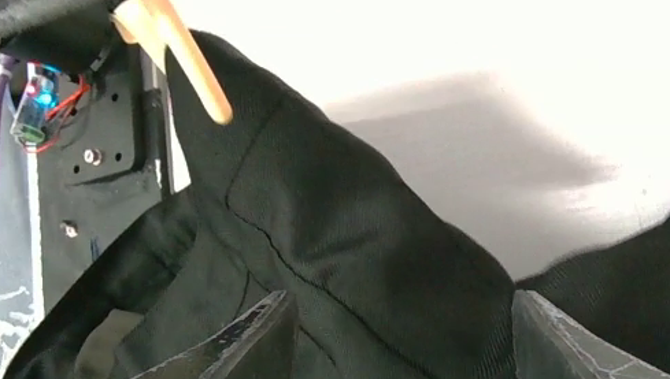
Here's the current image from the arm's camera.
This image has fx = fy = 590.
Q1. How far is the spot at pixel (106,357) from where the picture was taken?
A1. 33.7 cm

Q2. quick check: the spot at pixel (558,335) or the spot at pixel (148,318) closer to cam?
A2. the spot at pixel (558,335)

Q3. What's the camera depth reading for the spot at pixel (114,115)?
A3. 40.8 cm

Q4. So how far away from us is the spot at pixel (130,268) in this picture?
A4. 36.7 cm

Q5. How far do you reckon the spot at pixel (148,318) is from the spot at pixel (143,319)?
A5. 0.9 cm

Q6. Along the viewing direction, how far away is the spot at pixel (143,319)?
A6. 35.0 cm

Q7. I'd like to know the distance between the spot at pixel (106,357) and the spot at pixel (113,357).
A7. 0.4 cm

